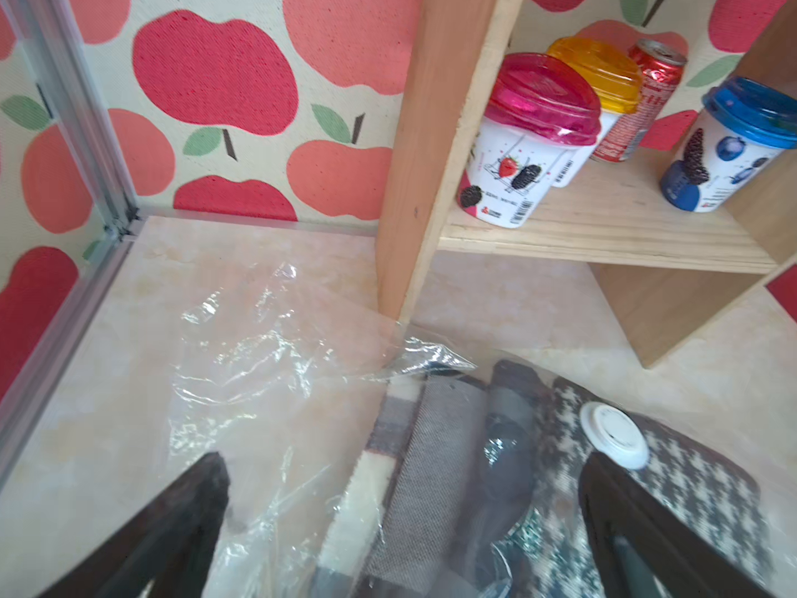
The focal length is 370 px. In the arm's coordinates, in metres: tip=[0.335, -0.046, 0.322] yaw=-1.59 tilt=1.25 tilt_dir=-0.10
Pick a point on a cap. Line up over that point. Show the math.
Cap: pixel (611, 430)
Spot straight below the gripper: (332, 586)
Offset right in the picture: about 0.194 m
Offset up in the picture: about 0.082 m
Picture right, in the arm's axes = (cos(yaw), sin(yaw)) = (cos(-1.59), sin(-1.59)) = (-0.019, -1.000)
Picture up, in the arm's axes = (-sin(yaw), cos(yaw)) = (1.000, -0.019)
Move = offset right * picture right + offset up * picture up = 0.194 * (-0.019, -1.000) + 0.082 * (1.000, -0.019) = (0.078, -0.196) m
New position = tip + move = (0.335, -0.046) + (0.078, -0.196) = (0.413, -0.242) m
Distance to move = sqrt(0.078^2 + (-0.196)^2) = 0.211 m
Lined up before moving (within 0.02 m)? 0.211 >= 0.02, so no
